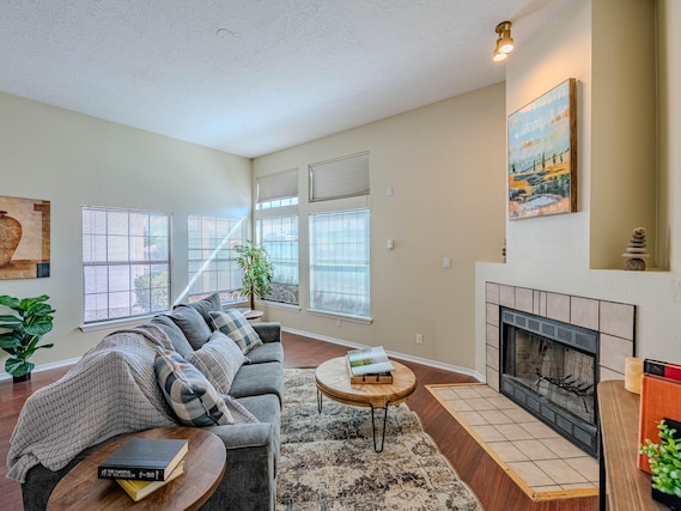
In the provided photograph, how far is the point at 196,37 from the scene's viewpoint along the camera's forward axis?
2485 mm

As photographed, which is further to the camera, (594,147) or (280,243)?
(280,243)

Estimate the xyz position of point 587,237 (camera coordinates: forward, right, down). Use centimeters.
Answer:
(225, 163, -12)

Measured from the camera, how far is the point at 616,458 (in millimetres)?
1006

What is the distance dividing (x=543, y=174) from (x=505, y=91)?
122cm

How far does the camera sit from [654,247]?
2.26 metres

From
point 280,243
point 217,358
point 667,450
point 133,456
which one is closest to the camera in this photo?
point 667,450

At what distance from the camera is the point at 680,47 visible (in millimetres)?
1976

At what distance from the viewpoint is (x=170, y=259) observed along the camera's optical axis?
467 cm

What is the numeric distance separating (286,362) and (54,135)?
3.77 m

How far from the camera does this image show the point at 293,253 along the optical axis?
5333mm

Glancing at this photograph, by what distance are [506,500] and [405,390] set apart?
2.42 ft

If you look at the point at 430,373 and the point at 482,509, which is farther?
the point at 430,373

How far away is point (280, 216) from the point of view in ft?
18.0

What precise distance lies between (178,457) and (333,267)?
382cm

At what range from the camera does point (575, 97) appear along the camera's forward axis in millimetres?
2306

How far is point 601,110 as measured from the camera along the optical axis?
222 cm

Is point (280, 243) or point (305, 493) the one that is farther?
point (280, 243)

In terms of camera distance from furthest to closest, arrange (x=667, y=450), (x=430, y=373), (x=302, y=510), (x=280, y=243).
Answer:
(x=280, y=243) > (x=430, y=373) > (x=302, y=510) > (x=667, y=450)

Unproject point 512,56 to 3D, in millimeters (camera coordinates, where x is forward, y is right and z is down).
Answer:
(2900, 1487, -1726)

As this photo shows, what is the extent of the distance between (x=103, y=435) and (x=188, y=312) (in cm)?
137

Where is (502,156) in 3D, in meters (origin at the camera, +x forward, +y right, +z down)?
(3.32, 1.60, -0.99)

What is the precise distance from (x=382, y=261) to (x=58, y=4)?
370 centimetres
